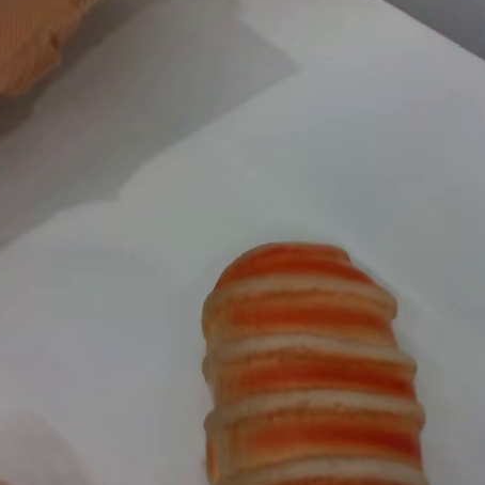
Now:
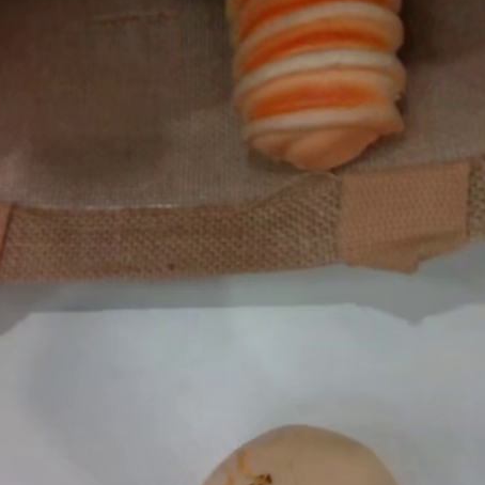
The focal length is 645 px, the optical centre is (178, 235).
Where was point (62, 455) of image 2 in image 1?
out of view
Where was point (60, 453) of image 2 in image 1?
out of view
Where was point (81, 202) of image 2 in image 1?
out of view
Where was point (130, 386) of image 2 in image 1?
out of view
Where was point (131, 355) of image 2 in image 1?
out of view
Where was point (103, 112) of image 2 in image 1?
out of view
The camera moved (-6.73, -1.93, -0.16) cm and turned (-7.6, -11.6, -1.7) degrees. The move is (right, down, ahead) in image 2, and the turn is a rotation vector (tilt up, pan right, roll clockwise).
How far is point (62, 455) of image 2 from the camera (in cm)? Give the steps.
Match in image 1: out of view, so can't triangulate
Estimated depth ~ 23.3 cm
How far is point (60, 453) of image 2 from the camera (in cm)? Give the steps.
Match in image 1: out of view, so can't triangulate
Estimated depth ~ 23.3 cm
